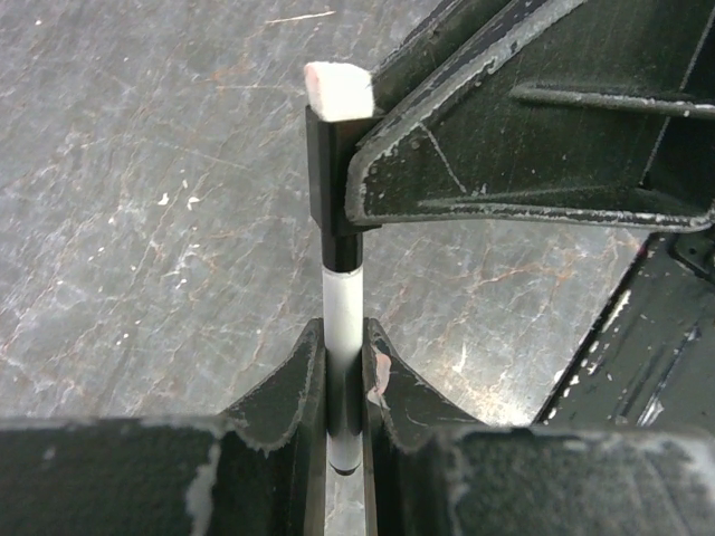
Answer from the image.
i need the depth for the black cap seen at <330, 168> 8.7 centimetres
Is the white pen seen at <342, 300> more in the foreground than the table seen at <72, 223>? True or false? true
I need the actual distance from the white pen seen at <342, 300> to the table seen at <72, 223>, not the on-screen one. 37.8 centimetres
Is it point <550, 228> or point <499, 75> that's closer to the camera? point <499, 75>
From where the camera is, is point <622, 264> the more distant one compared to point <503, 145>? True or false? true
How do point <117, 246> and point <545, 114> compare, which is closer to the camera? point <545, 114>
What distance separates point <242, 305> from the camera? 38.7 centimetres
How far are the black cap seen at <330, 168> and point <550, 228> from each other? 38.0 centimetres
